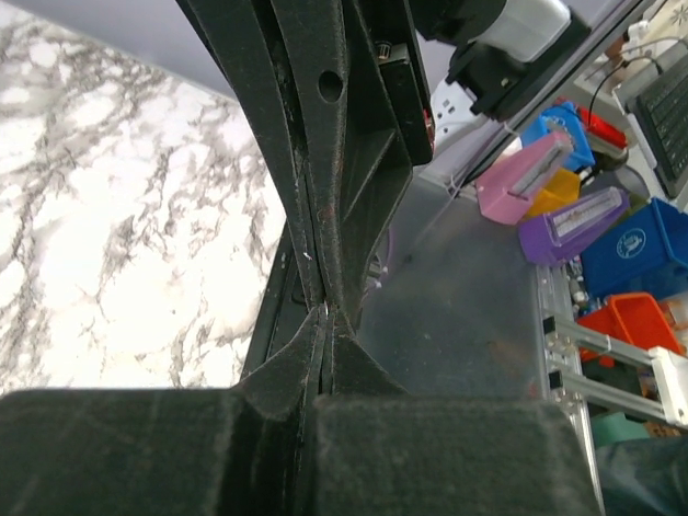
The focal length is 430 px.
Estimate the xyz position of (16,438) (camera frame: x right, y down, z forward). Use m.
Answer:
(-0.024, 0.013, 0.031)

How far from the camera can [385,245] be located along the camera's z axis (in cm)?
76.3

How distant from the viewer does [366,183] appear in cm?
16.3

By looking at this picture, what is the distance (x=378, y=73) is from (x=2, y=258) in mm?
558

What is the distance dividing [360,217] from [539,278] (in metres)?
0.83

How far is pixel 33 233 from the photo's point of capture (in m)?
0.54

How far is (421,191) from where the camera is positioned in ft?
2.87

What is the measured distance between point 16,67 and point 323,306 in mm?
751

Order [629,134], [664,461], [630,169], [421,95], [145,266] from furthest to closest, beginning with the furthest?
1. [630,169]
2. [629,134]
3. [664,461]
4. [145,266]
5. [421,95]

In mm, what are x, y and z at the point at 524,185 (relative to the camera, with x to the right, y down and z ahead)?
(362, -145, 856)

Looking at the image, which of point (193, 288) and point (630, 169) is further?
point (630, 169)

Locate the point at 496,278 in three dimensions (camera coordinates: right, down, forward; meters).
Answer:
(0.301, 0.041, 0.841)

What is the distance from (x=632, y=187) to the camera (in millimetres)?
2479

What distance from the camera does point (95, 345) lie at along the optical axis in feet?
1.67

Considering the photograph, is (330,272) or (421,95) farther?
(421,95)

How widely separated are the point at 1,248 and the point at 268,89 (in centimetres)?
54.3

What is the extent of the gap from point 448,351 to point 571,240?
0.36 metres

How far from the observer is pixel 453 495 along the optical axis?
28mm

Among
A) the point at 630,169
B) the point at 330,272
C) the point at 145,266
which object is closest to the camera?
the point at 330,272

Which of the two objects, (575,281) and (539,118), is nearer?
(539,118)

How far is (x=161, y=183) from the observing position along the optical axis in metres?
0.65

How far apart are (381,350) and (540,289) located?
1.367ft

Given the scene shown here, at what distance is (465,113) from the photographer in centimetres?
48.2
